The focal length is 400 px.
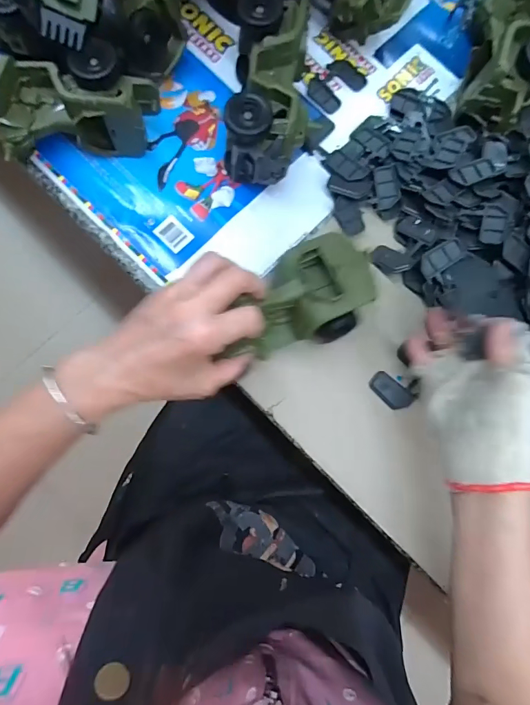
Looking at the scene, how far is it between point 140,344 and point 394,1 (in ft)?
1.49

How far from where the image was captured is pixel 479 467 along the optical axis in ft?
1.04

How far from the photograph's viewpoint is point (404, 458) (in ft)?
1.40

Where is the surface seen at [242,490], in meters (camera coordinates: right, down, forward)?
(-0.027, 0.164, 0.478)

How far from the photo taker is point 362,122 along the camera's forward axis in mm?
459

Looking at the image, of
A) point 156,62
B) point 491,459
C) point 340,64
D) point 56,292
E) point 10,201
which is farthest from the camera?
point 56,292

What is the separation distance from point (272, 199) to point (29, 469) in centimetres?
34.5

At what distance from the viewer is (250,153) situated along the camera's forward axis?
0.38 metres

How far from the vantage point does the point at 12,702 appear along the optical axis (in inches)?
6.74

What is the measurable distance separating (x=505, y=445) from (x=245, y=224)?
0.31 m

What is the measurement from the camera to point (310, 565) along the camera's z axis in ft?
1.31

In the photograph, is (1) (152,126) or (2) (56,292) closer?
(1) (152,126)

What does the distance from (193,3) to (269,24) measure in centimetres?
13.9

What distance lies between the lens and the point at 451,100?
48.0 cm

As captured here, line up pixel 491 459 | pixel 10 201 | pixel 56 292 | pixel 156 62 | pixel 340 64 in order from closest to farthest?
pixel 491 459, pixel 156 62, pixel 340 64, pixel 10 201, pixel 56 292

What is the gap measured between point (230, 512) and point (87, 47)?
440mm

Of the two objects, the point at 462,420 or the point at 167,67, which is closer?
the point at 462,420

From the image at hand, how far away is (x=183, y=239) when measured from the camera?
42.1 cm

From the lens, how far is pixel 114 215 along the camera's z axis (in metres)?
0.42

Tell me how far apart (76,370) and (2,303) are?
1.95 meters

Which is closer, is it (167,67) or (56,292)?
(167,67)

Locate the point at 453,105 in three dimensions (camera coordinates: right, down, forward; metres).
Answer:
(0.217, -0.285, 0.479)

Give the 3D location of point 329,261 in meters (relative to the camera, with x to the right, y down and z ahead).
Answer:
(0.055, -0.079, 0.358)
